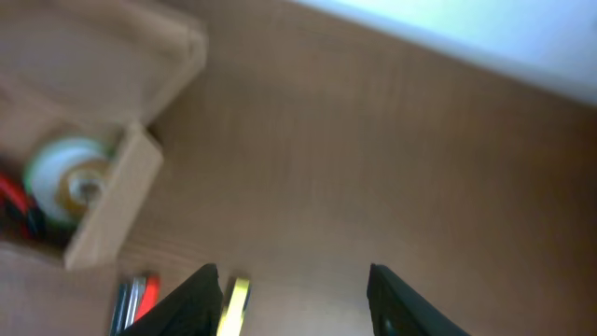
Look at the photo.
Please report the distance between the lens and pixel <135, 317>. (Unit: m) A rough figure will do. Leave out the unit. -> 0.32
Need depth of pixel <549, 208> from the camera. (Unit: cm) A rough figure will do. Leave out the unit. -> 47
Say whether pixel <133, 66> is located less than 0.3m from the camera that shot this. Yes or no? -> no
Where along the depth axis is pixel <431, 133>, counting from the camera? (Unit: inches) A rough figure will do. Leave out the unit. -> 18
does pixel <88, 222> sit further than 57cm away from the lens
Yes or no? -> no
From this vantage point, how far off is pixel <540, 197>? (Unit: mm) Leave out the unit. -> 467
